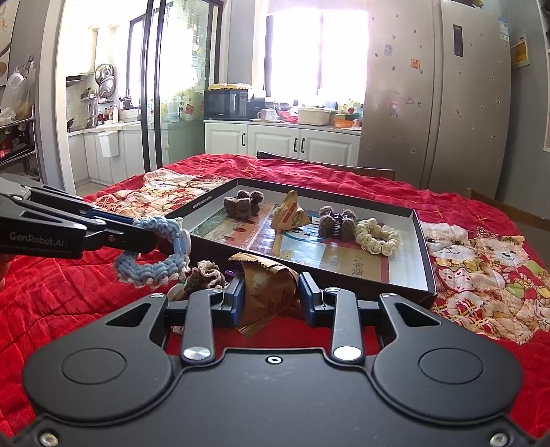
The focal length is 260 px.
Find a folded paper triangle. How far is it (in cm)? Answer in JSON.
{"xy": [290, 214], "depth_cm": 34.8}
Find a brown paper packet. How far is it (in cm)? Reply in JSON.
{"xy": [268, 292], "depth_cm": 12.5}
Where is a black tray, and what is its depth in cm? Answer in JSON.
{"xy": [425, 275], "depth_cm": 23.6}
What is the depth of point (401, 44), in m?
1.03
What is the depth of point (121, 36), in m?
2.67
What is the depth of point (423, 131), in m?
1.18
